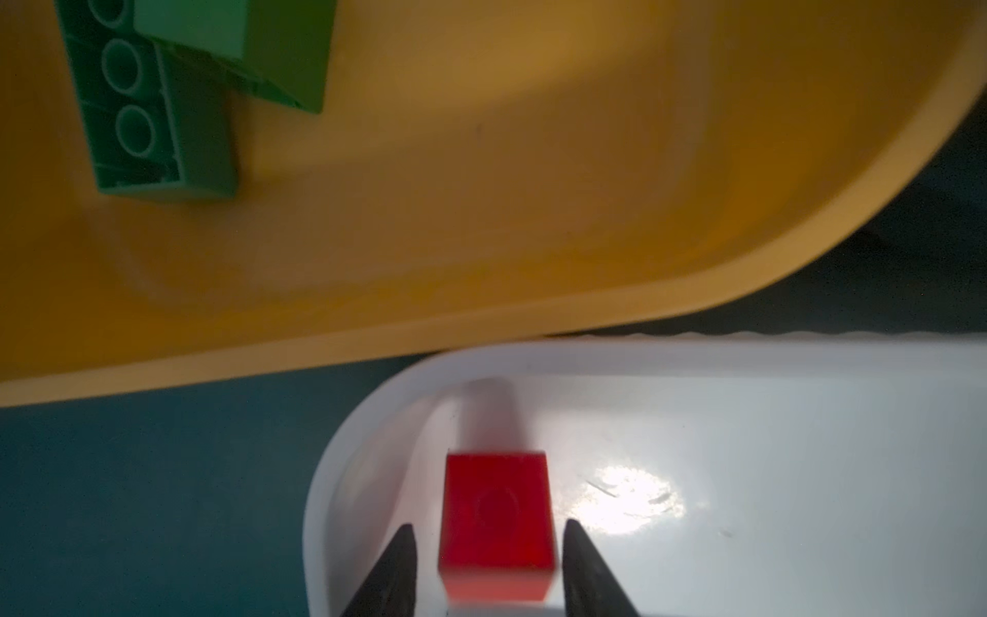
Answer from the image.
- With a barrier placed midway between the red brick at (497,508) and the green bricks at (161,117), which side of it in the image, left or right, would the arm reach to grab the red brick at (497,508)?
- right
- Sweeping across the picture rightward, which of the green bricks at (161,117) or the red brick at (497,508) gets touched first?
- the green bricks
